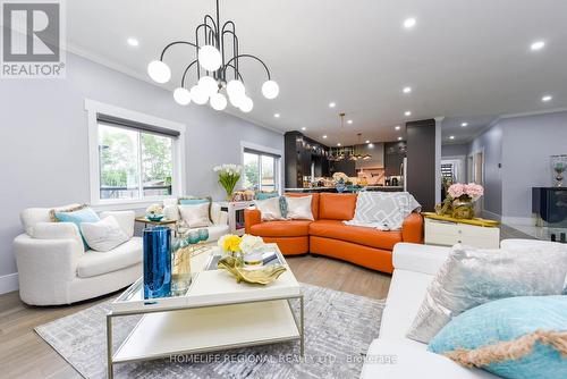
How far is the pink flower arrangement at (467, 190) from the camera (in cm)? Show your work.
Edges: (447, 190), (483, 192)
Real size ≈ 36.1 cm
Size in the image = √((483 - 447)² + (192 - 190)²) = 36 px
Focal length ≈ 230 px
Distance = focal length × real size / size in the image = 230 × 36.1 / 36 = 230.6 cm
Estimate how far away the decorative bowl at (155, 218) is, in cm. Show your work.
Edges: (146, 217), (164, 218)
Real size ≈ 23.1 cm
Size in the image = √((164 - 146)² + (218 - 217)²) = 18 px
Distance = focal length × real size / size in the image = 230 × 23.1 / 18 = 295.2 cm
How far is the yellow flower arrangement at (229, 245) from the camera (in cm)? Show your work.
Edges: (219, 243), (240, 243)
Real size ≈ 14.8 cm
Size in the image = 240 - 219 = 21 px
Distance = focal length × real size / size in the image = 230 × 14.8 / 21 = 162.1 cm
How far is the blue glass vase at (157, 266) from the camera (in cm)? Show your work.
Edges: (157, 225), (157, 298)
Real size ≈ 38.2 cm
Size in the image = 298 - 225 = 73 px
Distance = focal length × real size / size in the image = 230 × 38.2 / 73 = 120.4 cm
